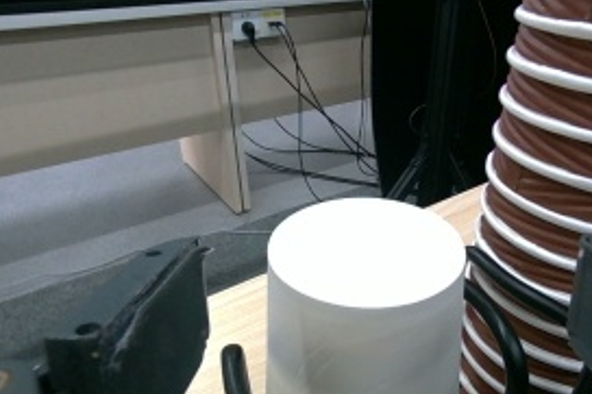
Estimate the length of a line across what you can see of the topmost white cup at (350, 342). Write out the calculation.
Actual size ~ 5.2 cm
Opposite edges: (269, 341), (458, 344)
Size in the image = sqrt((458 - 269)**2 + (344 - 341)**2) = 189 px
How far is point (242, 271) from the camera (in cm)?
143.7
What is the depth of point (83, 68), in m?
1.234
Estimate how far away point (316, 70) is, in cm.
164.2
